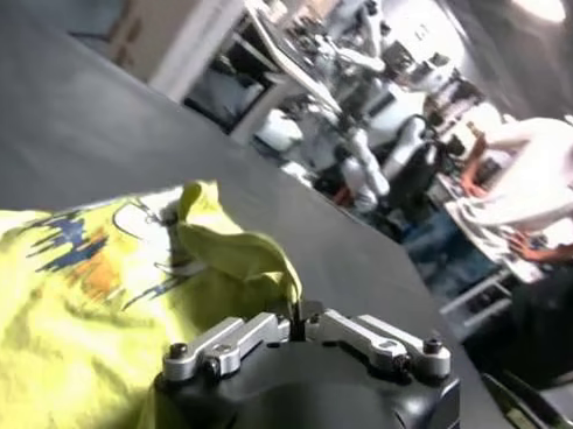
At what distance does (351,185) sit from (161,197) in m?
1.929

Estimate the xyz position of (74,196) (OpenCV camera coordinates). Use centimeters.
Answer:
(-16.8, -1.4, 29.8)

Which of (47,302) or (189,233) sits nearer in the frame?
(47,302)

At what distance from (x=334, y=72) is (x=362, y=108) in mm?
770

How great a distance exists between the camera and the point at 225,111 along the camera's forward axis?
294.6cm

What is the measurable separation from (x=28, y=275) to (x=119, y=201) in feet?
0.354

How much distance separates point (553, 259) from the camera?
1.668 m

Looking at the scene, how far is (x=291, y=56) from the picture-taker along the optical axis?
1441 millimetres

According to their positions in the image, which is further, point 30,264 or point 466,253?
point 466,253

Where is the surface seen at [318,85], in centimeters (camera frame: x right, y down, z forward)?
(12.2, -50.2, 149.8)

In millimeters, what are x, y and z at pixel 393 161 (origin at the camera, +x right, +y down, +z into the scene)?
(559, -276, 2013)

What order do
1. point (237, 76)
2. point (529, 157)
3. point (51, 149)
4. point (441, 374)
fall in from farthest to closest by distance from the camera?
point (237, 76) → point (529, 157) → point (51, 149) → point (441, 374)

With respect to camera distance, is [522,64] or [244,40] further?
[522,64]

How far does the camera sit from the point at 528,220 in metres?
1.714

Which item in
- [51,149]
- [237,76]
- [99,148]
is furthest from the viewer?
[237,76]

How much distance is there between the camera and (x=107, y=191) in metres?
0.328

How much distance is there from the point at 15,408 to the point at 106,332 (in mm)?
60

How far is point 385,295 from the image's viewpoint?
0.633 meters

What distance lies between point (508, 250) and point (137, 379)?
1878 mm

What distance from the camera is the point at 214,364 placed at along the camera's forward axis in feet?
0.509

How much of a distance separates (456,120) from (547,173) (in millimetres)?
966

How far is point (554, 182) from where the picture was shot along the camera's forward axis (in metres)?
1.682

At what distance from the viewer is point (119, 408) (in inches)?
8.21
